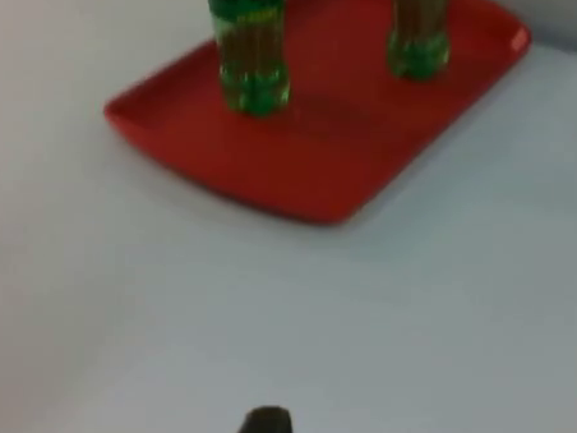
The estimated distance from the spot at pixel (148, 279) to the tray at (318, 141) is 7.7 inches.
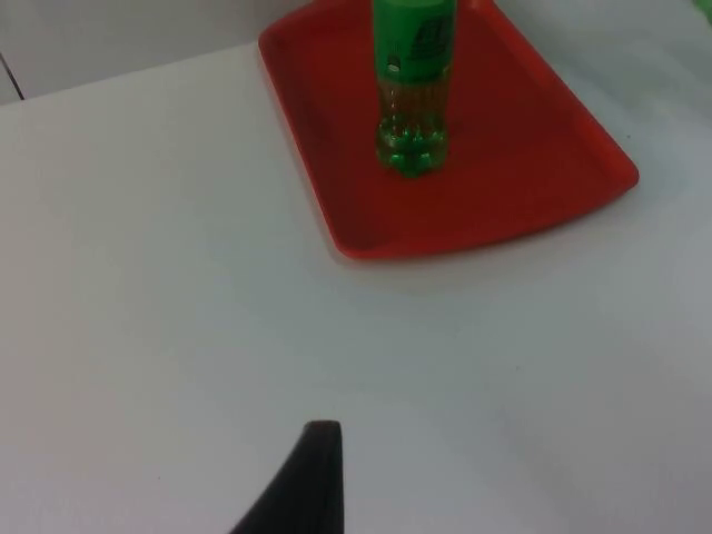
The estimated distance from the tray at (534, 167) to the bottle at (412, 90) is 5.4 inches.
